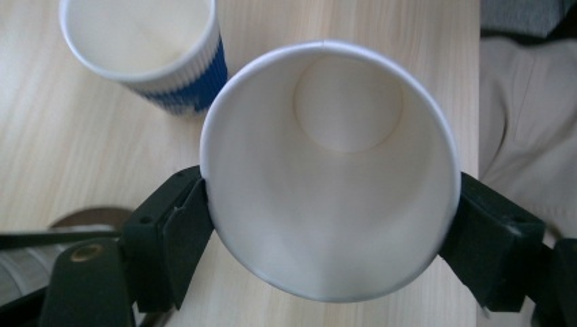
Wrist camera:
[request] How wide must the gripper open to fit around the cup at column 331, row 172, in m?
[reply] That'd be about 0.069 meters.
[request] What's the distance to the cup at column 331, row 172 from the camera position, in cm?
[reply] Estimated at 13.9 centimeters.
